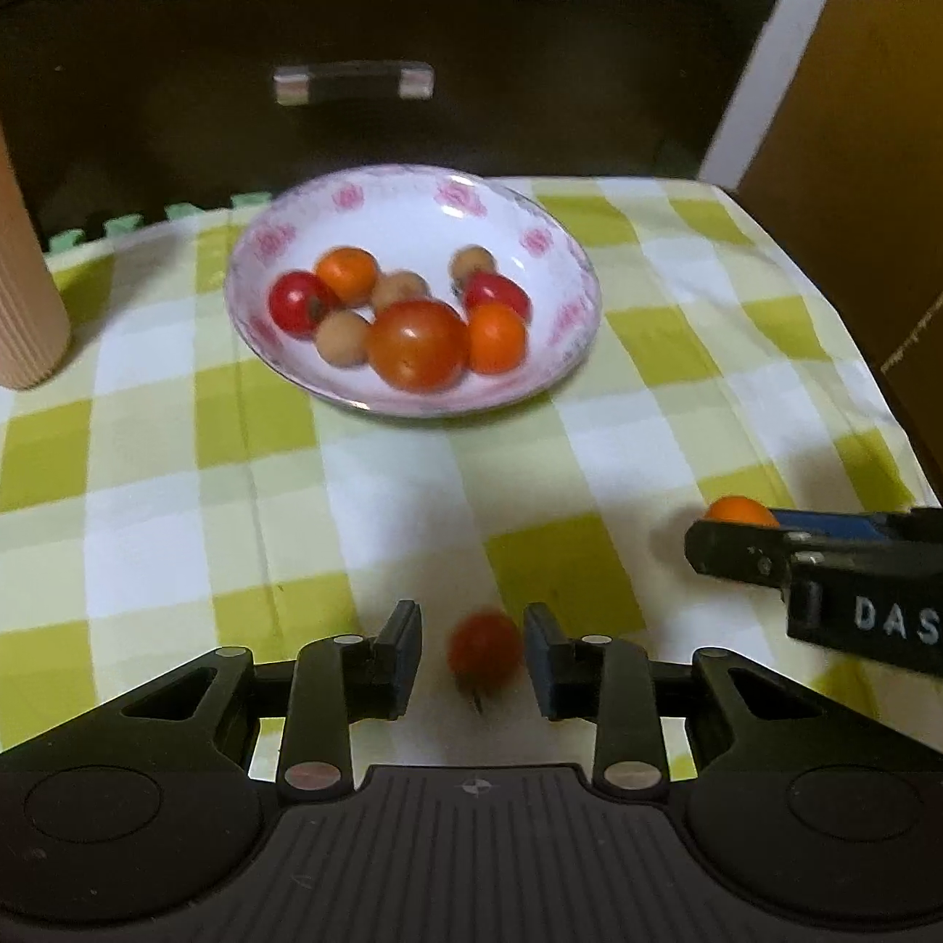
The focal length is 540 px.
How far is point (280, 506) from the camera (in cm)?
21.4
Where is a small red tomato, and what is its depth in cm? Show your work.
Pixel: (485, 651)
Edges: (462, 620), (507, 687)
Apparent size = sqrt((507 - 462)**2 + (687 - 620)**2) = 81 px
Actual size ~ 3.1 cm
Distance from the camera = focal length * actual size / apparent size = 540 * 3.1 / 81 = 20.7 cm
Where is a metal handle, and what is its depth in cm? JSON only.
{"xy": [355, 80], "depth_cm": 24.0}
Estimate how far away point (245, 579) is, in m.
0.20
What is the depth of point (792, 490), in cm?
26.1
